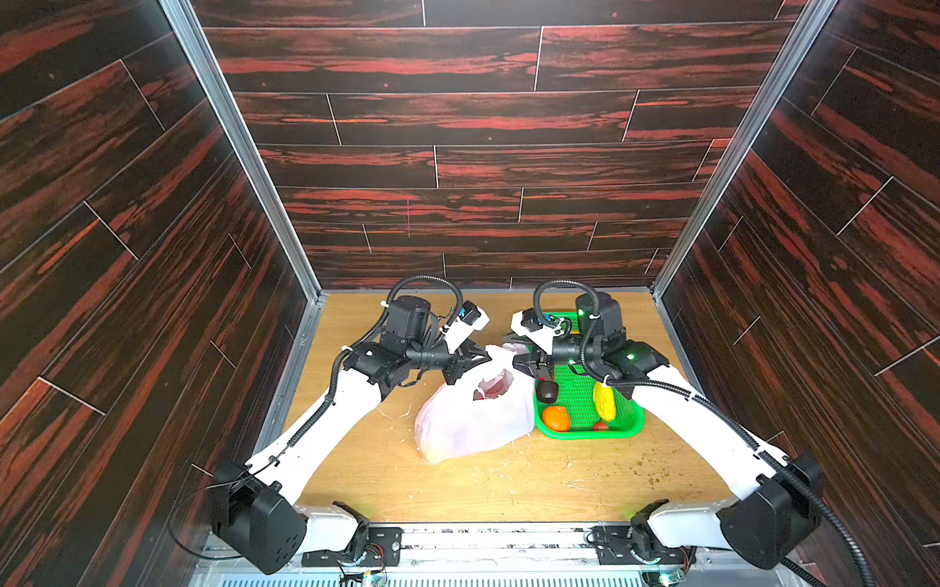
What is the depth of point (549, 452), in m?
0.881
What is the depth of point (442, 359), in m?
0.636
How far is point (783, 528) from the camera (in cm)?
39.7
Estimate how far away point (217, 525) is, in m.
0.430
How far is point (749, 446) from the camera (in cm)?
43.4
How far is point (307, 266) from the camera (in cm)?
116.7
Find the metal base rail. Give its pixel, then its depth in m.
(440, 554), 0.760 m
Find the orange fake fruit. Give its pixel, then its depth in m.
(556, 418), 0.867 m
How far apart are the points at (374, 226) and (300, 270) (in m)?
0.313
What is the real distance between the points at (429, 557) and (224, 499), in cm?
48.0
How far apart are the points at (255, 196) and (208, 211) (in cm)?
20.0
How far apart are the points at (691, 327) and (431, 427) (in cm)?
84.4
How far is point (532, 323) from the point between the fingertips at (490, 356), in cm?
15.7
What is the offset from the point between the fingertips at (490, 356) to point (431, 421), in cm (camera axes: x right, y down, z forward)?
-12.0, 13.7, 2.5
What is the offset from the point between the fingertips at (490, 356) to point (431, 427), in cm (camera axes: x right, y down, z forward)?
-12.1, 14.8, 2.4
